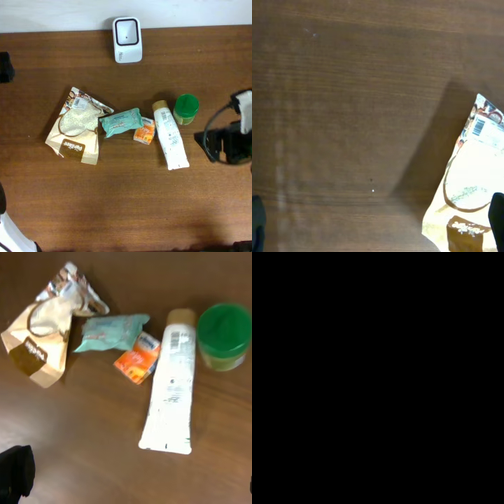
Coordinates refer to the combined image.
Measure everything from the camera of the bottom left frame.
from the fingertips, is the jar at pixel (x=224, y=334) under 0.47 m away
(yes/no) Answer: Yes.
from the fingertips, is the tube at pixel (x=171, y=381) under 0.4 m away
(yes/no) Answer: Yes.
